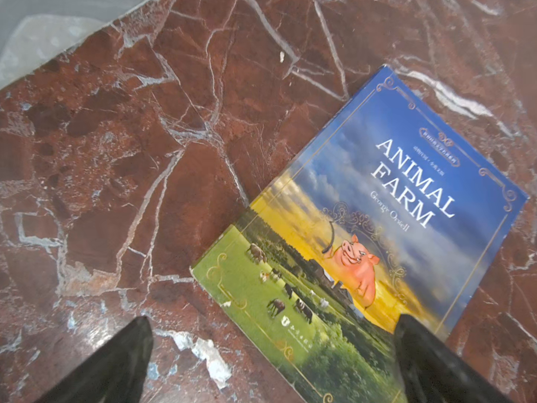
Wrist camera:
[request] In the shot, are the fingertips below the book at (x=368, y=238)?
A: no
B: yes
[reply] B
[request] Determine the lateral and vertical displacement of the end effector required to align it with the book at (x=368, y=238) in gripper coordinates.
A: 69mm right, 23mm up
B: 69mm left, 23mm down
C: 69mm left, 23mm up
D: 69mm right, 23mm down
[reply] D
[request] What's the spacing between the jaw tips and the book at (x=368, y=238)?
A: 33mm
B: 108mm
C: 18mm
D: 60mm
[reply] B
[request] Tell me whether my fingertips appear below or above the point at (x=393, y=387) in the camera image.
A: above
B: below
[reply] A
